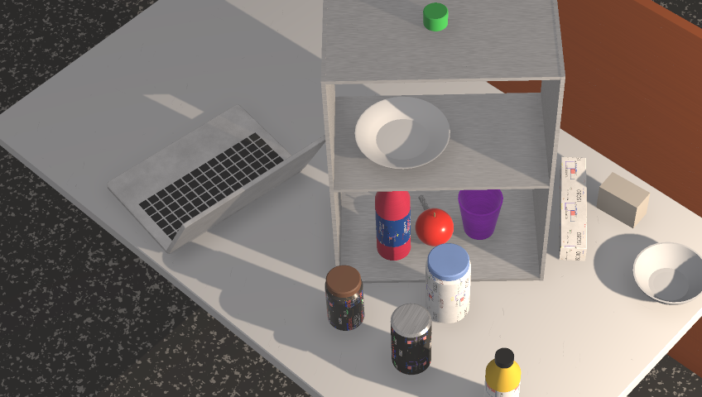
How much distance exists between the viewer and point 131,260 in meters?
3.563

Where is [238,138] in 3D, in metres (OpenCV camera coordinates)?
(-0.211, -0.112, 2.817)

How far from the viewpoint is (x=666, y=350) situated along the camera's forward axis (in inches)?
99.53

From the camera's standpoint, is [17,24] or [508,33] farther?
[17,24]

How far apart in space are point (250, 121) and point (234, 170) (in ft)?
0.398

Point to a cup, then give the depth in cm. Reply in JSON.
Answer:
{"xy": [480, 212], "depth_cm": 268.0}

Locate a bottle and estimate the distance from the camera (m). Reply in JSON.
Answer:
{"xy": [393, 224], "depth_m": 2.554}

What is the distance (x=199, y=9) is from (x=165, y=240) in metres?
0.590

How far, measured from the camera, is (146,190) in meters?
2.748

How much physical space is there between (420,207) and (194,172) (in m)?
0.423

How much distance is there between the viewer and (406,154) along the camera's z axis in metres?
2.448

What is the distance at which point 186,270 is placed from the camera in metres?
2.649

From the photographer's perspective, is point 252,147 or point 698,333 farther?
point 698,333

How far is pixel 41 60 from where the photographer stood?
3.978 m

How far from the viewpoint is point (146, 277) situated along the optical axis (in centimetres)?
353.1

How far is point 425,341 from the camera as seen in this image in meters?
2.431

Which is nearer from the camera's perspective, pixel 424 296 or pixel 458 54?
pixel 458 54

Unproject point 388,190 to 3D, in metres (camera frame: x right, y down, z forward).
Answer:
(0.060, -0.013, 2.414)

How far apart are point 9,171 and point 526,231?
1.590m
